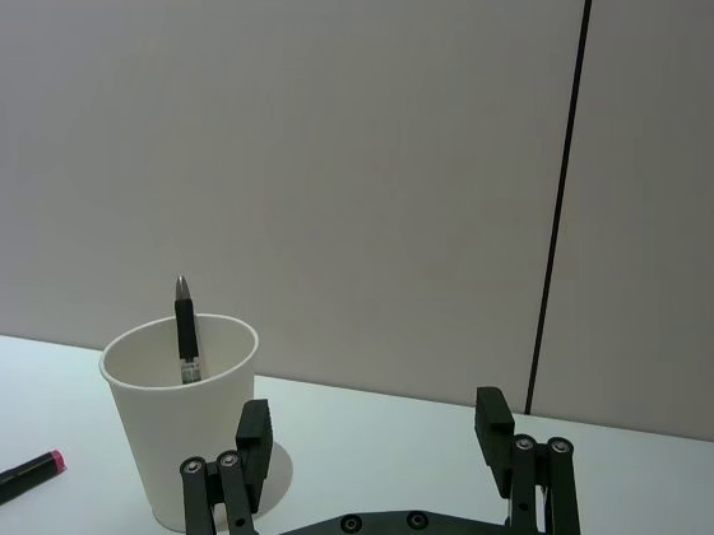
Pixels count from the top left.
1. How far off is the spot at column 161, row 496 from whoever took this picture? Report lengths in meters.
0.30
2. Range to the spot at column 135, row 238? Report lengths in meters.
0.47
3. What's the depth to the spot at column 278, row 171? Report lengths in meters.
0.41
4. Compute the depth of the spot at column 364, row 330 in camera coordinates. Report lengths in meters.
0.44
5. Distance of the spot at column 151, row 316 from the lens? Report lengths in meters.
0.50
